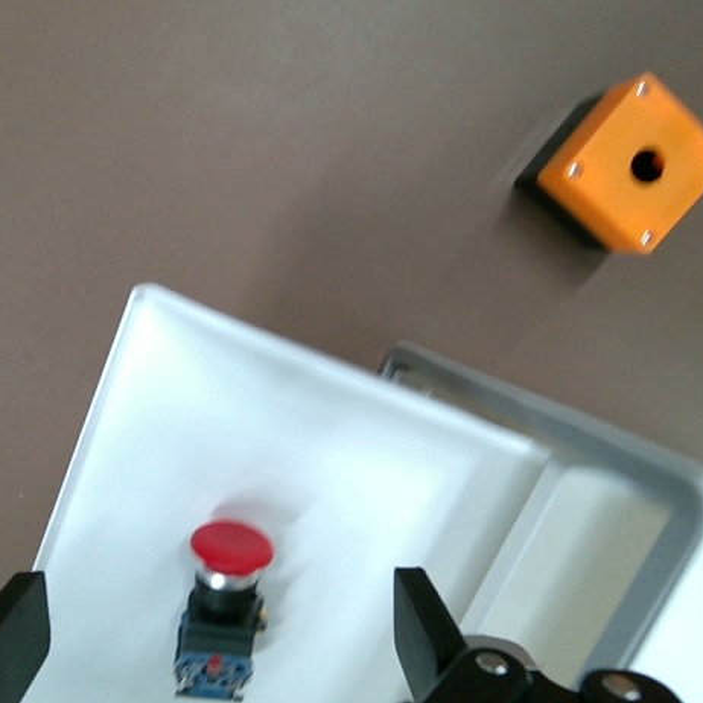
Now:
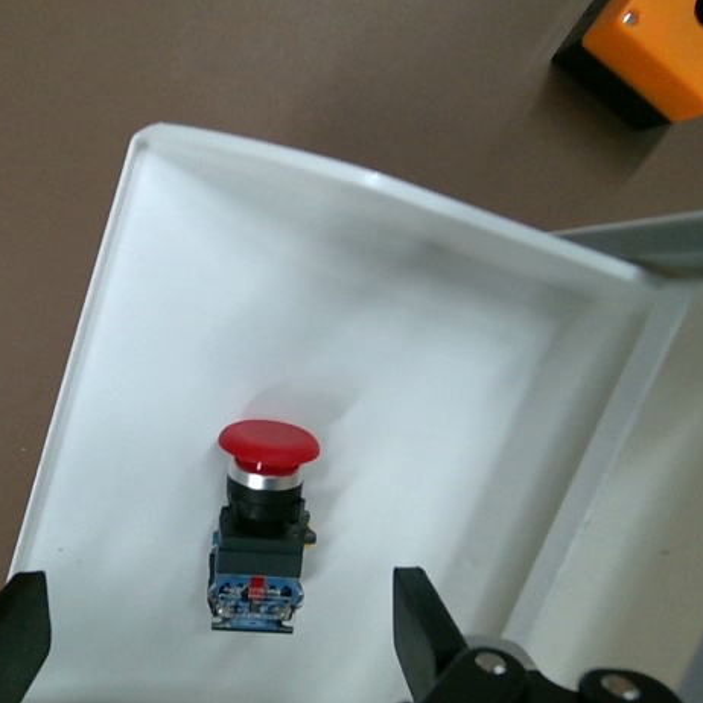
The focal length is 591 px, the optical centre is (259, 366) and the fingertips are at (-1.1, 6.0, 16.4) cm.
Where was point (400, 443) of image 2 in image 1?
[343, 545]
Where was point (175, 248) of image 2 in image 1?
[165, 377]
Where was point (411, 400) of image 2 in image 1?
[354, 511]
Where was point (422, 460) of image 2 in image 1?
[361, 559]
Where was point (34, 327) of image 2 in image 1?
[38, 391]
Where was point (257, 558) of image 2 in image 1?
[216, 641]
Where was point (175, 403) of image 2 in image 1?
[156, 503]
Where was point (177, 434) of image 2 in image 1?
[156, 527]
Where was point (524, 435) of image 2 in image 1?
[447, 545]
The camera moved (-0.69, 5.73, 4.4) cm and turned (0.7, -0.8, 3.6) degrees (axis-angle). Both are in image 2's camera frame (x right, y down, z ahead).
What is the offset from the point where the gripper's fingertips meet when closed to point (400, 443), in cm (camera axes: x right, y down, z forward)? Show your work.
In image 1: (343, 545)
Lens distortion: small
Corrected for the turn = (343, 545) rotated by (-0.7, 0.8, -3.6) degrees = (363, 547)
Disparity in y = 547 - 443 = 104 px
Pixels from centre = 547 - 366 = 181 px
Depth = (focal length · move down - pixels from centre · move ahead) / disparity = (591 · 5.73 - 181 · 4.4) / 104 = (3386.43 - 796.4) / 104 = 2590.03 / 104 = 24.9 cm
Right of the camera = (x - centre x) · depth / focal length = (400 - 259) · 24.9 / 591 = 5.9 cm
Down from the camera = (y - centre y) · depth / focal length = (443 - 366) · 24.9 / 591 = 3.2 cm
From the fingertips = (right, down, depth) - fingertips = (5.9, 3.2, 24.9) - (-1.1, 6.0, 16.4) = (7.0, -2.8, 8.5) cm
Would the fingertips close on that exact spot? no
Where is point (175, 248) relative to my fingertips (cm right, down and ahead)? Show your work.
In image 1: (165, 377)
Lens distortion: small
Corrected for the turn = (165, 377) rotated by (-0.7, 0.8, -3.6) degrees = (175, 390)
Disparity in y = 390 - 248 = 142 px
Pixels from centre = 390 - 366 = 24 px
Depth = (focal length · move down - pixels from centre · move ahead) / disparity = (591 · 5.73 - 24 · 4.4) / 142 = (3386.43 - 105.6) / 142 = 3280.83 / 142 = 23.1 cm
Right of the camera = (x - centre x) · depth / focal length = (175 - 259) · 23.1 / 591 = -3.3 cm
Down from the camera = (y - centre y) · depth / focal length = (248 - 366) · 23.1 / 591 = -4.6 cm
From the fingertips = (right, down, depth) - fingertips = (-3.3, -4.6, 23.1) - (-1.1, 6.0, 16.4) = (-2.2, -10.6, 6.7) cm
Would the fingertips close on that exact spot? no
